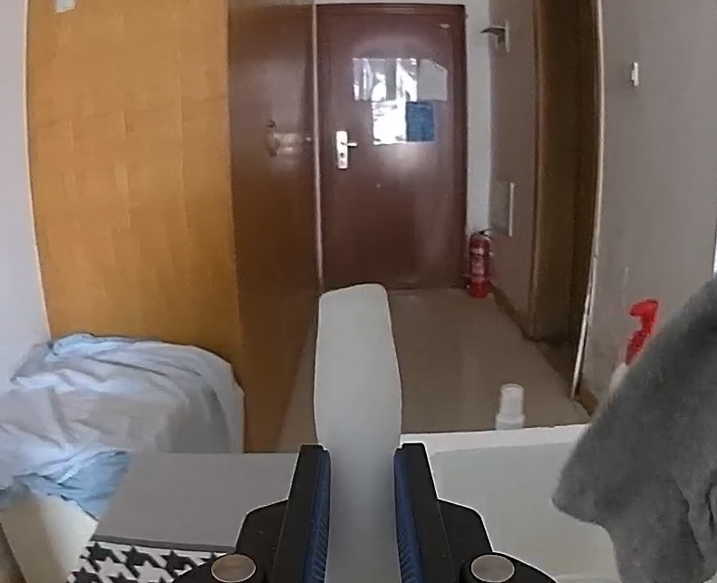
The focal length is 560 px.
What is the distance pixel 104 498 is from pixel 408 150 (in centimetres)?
320.3

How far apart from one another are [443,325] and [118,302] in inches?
84.05

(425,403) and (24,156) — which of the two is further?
(425,403)

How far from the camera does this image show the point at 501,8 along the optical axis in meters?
3.167

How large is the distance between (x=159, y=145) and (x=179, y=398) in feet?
2.047

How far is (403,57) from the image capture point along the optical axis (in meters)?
3.577

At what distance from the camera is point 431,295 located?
12.540 ft

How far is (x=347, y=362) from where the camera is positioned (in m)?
0.147

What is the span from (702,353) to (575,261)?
8.861 feet

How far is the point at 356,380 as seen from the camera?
0.467 ft

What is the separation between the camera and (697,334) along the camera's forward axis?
146mm

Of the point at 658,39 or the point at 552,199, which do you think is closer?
the point at 658,39

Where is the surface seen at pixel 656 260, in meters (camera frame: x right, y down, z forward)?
(0.942, -0.105, 1.590)

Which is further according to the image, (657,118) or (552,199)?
(552,199)

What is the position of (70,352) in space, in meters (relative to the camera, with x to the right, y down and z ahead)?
(-0.780, 0.158, 1.365)

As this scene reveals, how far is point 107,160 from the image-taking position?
4.310 feet

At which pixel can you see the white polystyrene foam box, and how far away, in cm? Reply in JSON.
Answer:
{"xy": [499, 463], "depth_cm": 27.3}

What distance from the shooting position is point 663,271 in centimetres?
155.6
